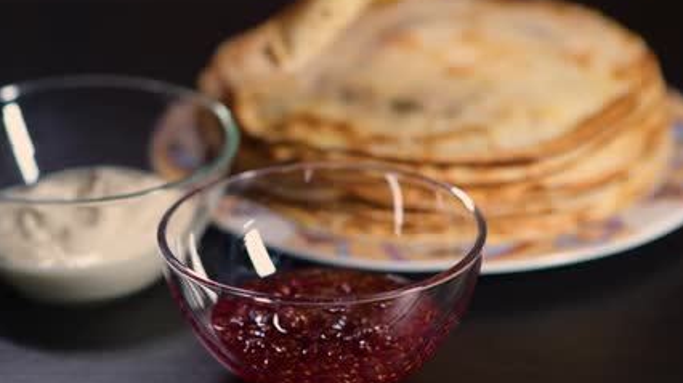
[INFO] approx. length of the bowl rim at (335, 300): 4.6 in
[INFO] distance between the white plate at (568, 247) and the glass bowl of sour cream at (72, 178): 8.2 in
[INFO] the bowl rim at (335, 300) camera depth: 25.6 in
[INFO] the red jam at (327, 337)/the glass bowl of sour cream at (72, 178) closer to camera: the red jam
